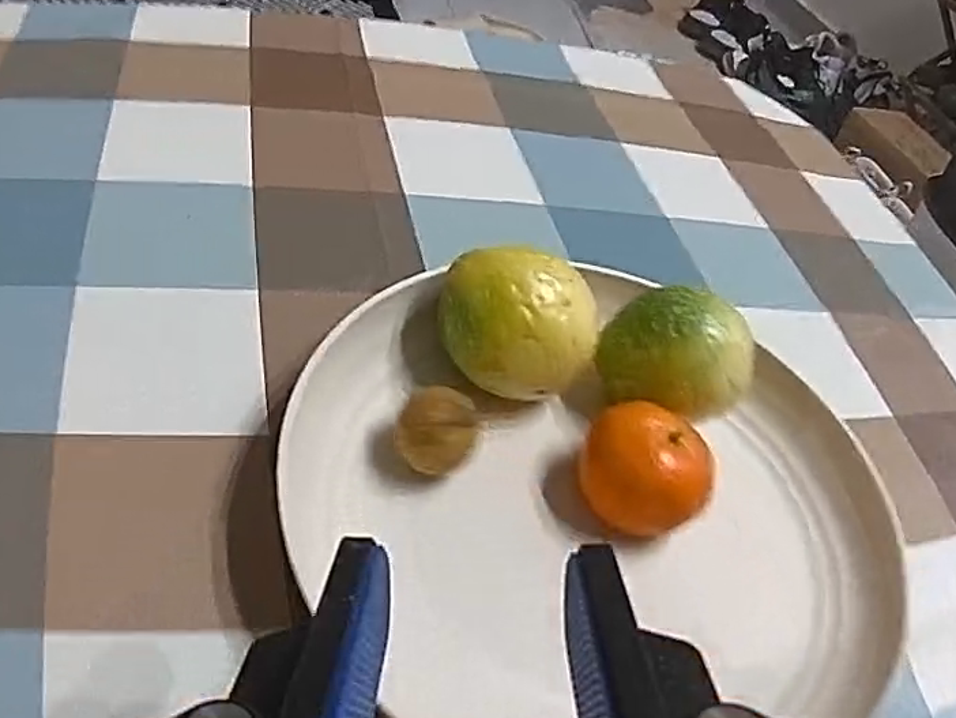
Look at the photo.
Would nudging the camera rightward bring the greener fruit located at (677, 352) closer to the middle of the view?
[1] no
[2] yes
2
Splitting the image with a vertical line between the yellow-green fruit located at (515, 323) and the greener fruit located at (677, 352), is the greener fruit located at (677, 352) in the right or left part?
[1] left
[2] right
2
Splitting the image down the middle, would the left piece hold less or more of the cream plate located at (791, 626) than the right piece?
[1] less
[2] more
1
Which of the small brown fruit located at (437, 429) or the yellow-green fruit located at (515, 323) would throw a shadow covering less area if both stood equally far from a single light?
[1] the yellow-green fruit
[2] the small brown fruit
2
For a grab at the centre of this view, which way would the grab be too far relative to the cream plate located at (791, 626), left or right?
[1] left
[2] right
1
